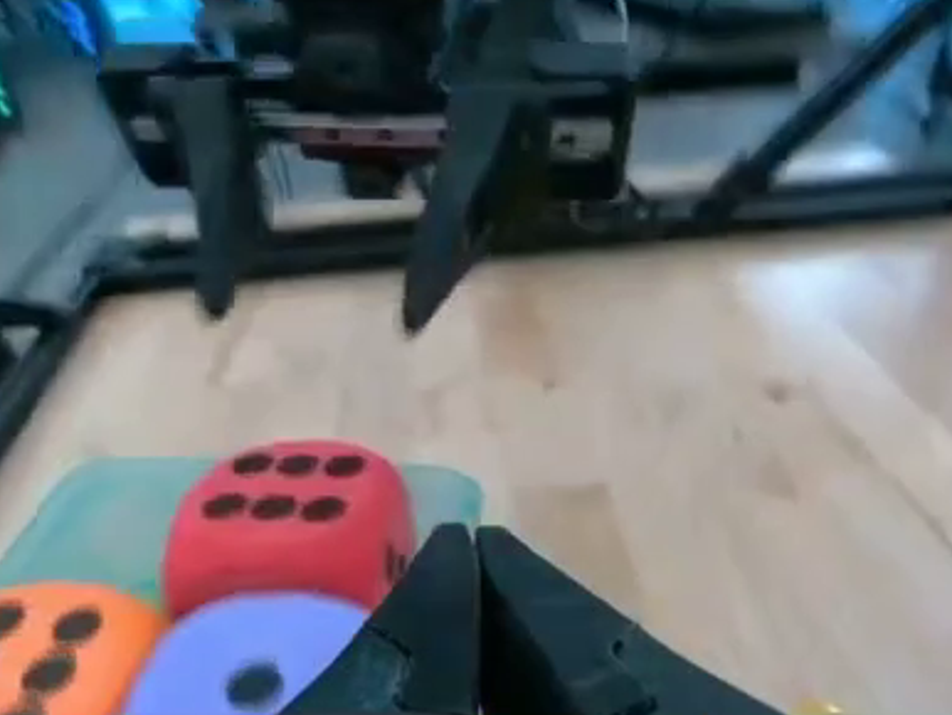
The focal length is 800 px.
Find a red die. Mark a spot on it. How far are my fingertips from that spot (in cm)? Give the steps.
Where the fingertips would meet: pixel (473, 554), depth: about 11.0 cm
Red die: pixel (289, 521), depth: about 27.3 cm
Forward = object depth - fingertip depth = 27.3 - 11.0 = 16.3 cm
Right of the fingertips: about -4.7 cm
Down from the fingertips: about 1.7 cm
Total distance = sqrt(forward^2 + right^2 + down^2) = sqrt(16.3^2 + (-4.7)^2 + 1.7^2) = 17.0 cm
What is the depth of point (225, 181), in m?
0.254
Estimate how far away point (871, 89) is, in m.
0.585
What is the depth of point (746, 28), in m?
0.905
